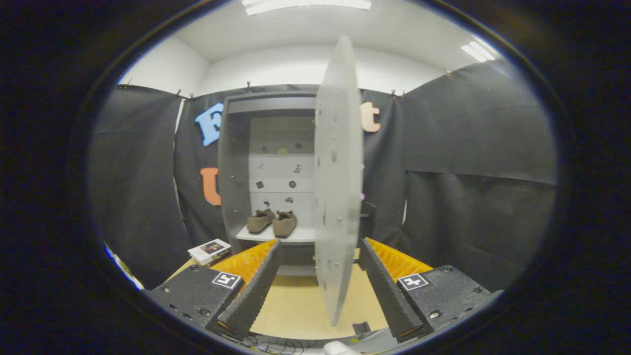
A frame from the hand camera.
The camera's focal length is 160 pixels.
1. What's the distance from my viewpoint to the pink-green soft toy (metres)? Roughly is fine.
No pink-green soft toy in view, so I can't say.
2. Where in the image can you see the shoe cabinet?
(234,167)
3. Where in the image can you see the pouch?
I'd need a view that shows the pouch, and this one doesn't.
